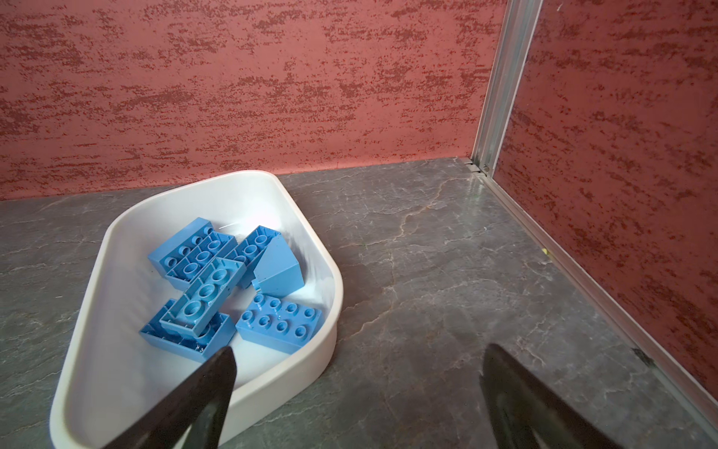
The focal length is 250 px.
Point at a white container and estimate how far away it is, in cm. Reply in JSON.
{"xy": [116, 349], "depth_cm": 17.0}
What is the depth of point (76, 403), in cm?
13.1
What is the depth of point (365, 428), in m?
0.17
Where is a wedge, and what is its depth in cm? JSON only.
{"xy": [279, 268], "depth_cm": 23.0}
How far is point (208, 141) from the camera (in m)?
0.43
